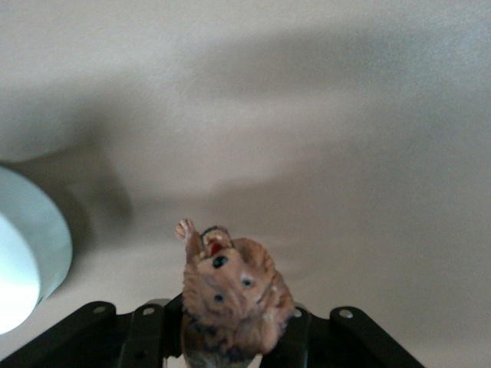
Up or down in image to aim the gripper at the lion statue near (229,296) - Up
